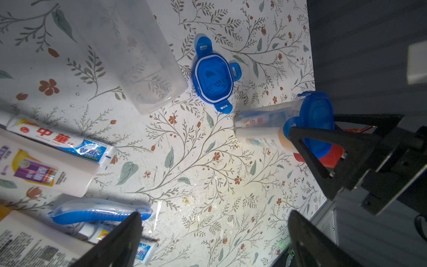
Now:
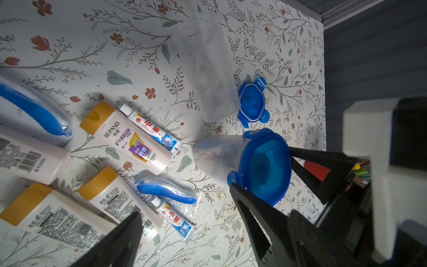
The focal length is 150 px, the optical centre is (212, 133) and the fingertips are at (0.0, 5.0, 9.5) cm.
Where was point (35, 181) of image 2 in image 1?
out of view
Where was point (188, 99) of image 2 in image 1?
[116, 86]
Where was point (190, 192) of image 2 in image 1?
[142, 205]
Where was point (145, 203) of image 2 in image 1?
[70, 237]
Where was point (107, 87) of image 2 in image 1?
out of view
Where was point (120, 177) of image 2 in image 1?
[19, 212]
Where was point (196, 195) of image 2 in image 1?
[151, 207]
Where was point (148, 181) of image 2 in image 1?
[67, 208]
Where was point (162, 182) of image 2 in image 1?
[93, 204]
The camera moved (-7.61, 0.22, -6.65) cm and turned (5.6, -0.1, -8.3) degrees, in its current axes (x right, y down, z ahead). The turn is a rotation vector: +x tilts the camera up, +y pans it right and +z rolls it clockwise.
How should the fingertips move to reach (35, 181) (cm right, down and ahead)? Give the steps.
Same point in image 1: out of view, so can't triangulate
Depth ≈ 16.7 cm
Right of the camera ≈ -19.9 cm
Down from the camera ≈ 5.0 cm
Offset = (right, down, depth) - fingertips = (-19.9, 5.0, 16.7) - (0.0, 5.0, 9.5) = (-19.9, 0.0, 7.2) cm
Would the fingertips close on that exact spot? no
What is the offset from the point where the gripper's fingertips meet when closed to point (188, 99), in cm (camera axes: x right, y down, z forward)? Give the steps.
Same point in image 1: (116, 86)
Lens distortion: small
With the camera's turn undone = (116, 86) rotated by (-5.6, 0.1, 8.3) degrees = (126, 89)
Shift in x = 126 - 188 = -62 px
Pixels from centre = 126 - 212 = -86 px
Depth = (focal length * move right - pixels from centre * move ahead) / shift = (150 * (-7.61) - (-86) * (-6.65)) / (-62) = (-1141.5 - 571.9) / (-62) = -1713.4 / (-62) = 27.6 cm
Right of the camera ≈ -4.4 cm
Down from the camera ≈ -5.9 cm
Offset = (right, down, depth) - fingertips = (-4.4, -5.9, 27.6) - (0.0, 5.0, 9.5) = (-4.4, -10.9, 18.1) cm
Would the fingertips close on that exact spot? no
